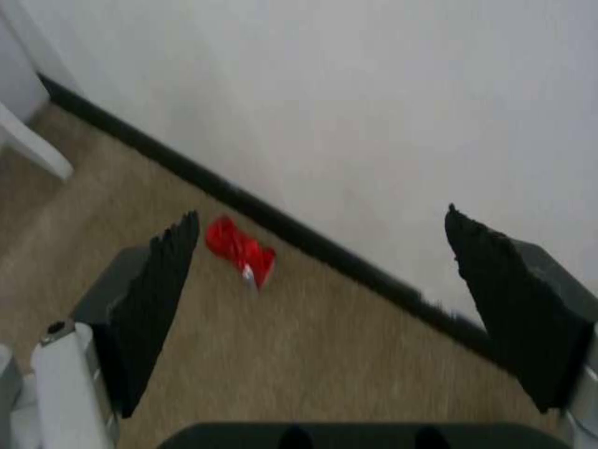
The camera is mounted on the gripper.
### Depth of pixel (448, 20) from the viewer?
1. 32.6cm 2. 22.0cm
2

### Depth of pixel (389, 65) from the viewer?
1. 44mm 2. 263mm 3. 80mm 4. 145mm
2

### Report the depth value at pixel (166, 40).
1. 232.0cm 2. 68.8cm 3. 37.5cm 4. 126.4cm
3

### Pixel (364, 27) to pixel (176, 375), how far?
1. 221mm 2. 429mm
2

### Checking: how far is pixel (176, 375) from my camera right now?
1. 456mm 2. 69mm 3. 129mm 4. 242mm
1

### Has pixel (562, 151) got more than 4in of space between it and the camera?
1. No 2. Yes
2

